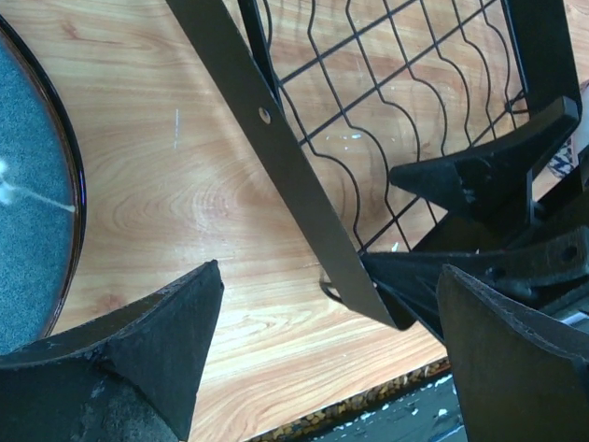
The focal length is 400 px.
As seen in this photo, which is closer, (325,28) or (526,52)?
(325,28)

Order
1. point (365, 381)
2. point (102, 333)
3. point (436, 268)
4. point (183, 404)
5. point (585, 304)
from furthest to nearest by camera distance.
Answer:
point (365, 381), point (436, 268), point (585, 304), point (183, 404), point (102, 333)

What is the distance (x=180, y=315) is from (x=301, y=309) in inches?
7.63

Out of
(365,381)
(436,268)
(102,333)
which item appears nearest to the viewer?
(102,333)

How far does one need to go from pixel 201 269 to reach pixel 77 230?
0.219 ft

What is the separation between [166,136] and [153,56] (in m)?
0.043

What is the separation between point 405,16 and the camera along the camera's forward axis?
0.316 metres

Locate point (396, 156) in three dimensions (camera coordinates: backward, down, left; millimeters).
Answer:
(-326, -53, -84)

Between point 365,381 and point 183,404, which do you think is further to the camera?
point 365,381

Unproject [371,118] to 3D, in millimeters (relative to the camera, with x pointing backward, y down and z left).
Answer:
(-309, -80, -60)

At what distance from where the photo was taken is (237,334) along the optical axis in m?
0.272

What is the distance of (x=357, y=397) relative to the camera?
342mm

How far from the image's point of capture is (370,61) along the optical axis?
0.303 meters

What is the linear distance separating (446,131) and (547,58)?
0.356 feet

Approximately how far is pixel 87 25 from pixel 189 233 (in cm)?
11.9

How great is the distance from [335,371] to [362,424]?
0.066 meters

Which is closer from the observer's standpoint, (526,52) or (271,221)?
(271,221)

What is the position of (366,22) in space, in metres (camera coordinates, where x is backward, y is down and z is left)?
(-0.298, -0.148, -0.054)

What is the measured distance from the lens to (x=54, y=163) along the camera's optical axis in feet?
0.530

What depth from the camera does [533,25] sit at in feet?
1.082

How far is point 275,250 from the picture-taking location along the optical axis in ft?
0.917

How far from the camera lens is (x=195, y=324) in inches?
4.80

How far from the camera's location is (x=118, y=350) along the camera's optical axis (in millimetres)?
78
